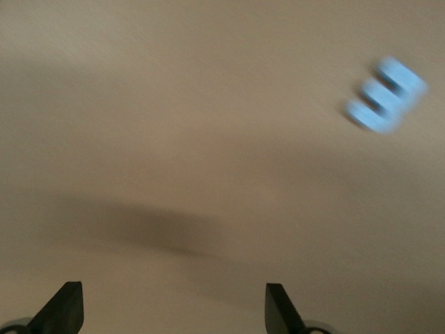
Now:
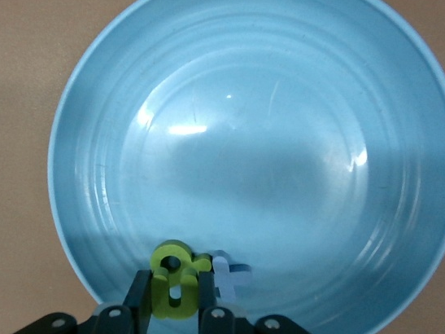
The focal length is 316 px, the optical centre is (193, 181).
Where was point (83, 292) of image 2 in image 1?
out of view
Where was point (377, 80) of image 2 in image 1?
out of view
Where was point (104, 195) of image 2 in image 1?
out of view
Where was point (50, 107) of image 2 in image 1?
out of view
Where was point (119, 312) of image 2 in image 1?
on the gripper
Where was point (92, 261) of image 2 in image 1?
out of view
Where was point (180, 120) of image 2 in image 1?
out of view
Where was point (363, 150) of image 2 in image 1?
out of view
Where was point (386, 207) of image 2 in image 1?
out of view
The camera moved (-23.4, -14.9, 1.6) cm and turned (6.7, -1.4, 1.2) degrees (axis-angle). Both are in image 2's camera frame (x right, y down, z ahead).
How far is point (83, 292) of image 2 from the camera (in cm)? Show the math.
Match in image 1: out of view, so can't triangulate
Depth by eye ≈ 19.7 cm
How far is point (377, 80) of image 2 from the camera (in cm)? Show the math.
Match in image 1: out of view, so can't triangulate
Depth by eye ≈ 15.4 cm
